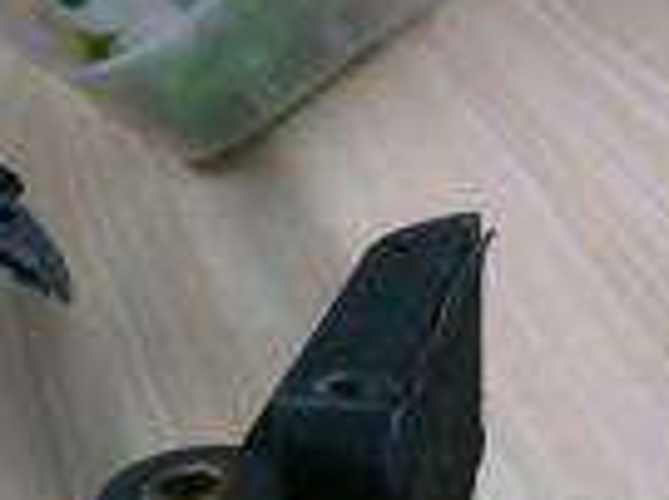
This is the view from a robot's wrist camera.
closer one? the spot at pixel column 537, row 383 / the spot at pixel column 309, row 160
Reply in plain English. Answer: The spot at pixel column 537, row 383 is nearer.
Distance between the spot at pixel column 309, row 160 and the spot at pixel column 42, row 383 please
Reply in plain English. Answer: That's roughly 0.089m.
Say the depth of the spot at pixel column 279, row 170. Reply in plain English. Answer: Roughly 0.309m from the viewpoint.
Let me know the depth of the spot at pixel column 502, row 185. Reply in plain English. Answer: The camera is 0.269m from the spot at pixel column 502, row 185.
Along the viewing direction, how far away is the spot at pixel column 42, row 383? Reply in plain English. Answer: It's roughly 0.307m from the lens.
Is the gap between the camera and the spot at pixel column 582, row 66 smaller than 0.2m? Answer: No.
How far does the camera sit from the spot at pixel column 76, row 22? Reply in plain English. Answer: Maybe 0.292m.
